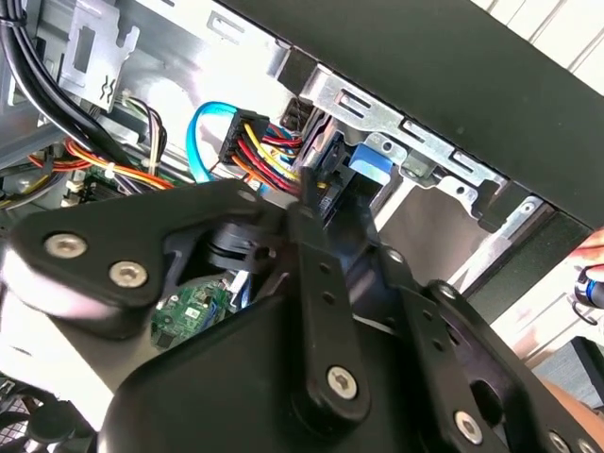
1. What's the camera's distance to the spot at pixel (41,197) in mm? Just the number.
334
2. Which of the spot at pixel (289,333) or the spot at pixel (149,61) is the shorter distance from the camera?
spot at pixel (289,333)
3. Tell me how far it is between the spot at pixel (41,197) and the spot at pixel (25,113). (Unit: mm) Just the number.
145
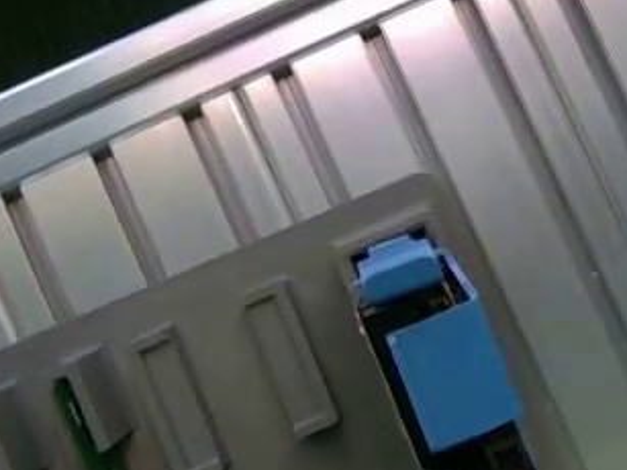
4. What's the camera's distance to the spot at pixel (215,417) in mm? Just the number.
325
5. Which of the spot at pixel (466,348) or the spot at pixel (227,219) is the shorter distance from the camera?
spot at pixel (466,348)
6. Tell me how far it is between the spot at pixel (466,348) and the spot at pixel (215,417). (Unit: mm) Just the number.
179
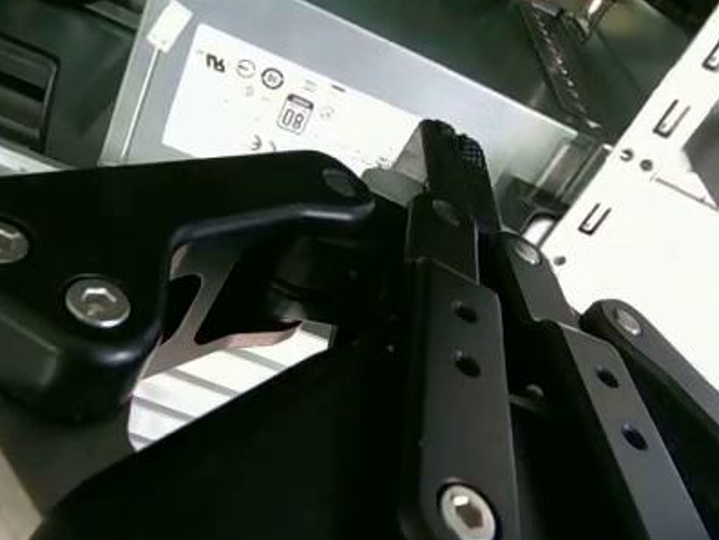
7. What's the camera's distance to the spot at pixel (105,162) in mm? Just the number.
231
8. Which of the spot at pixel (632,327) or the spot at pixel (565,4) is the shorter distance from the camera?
spot at pixel (632,327)
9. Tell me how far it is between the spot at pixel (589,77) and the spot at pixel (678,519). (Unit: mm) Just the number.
218
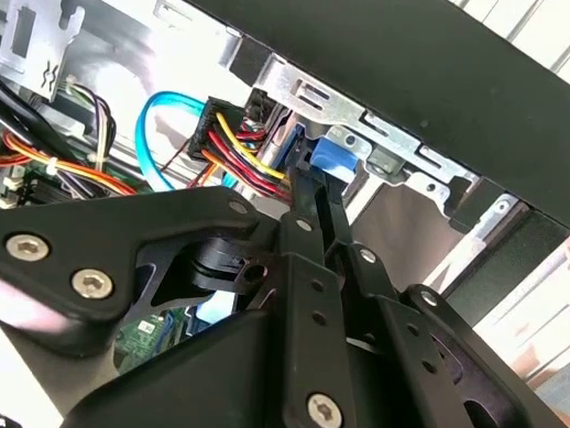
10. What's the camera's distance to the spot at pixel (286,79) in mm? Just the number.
135
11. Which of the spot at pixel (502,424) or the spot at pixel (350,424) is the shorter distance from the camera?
spot at pixel (350,424)
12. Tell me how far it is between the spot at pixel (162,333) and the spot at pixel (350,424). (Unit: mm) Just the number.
352
